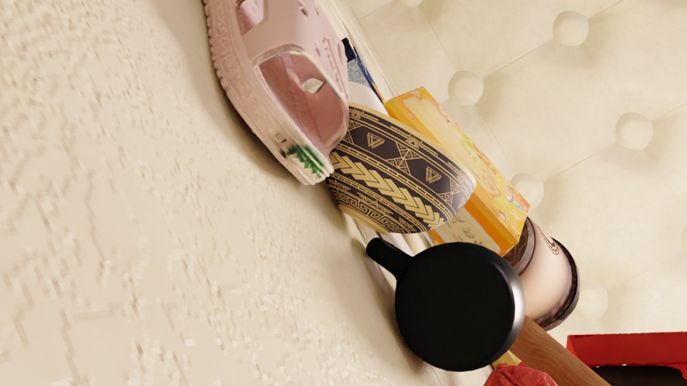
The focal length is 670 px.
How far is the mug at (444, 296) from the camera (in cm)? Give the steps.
Edges: (368, 243), (514, 341)
Real size ≈ 12.2 cm
Size in the image = sqrt((514 - 368)^2 + (341 - 243)^2) = 176 px
Depth = focal length * real size / size in the image = 670 * 12.2 / 176 = 46.4 cm
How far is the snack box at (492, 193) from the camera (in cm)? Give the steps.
Edges: (385, 102), (515, 246)
Real size ≈ 21.5 cm
Size in the image = sqrt((515 - 385)^2 + (246 - 102)^2) = 194 px
Depth = focal length * real size / size in the image = 670 * 21.5 / 194 = 74.3 cm
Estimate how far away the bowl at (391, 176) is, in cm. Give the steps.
Edges: (336, 146), (456, 214)
Real size ≈ 9.6 cm
Size in the image = sqrt((456 - 336)^2 + (214 - 146)^2) = 138 px
Depth = focal length * real size / size in the image = 670 * 9.6 / 138 = 46.6 cm
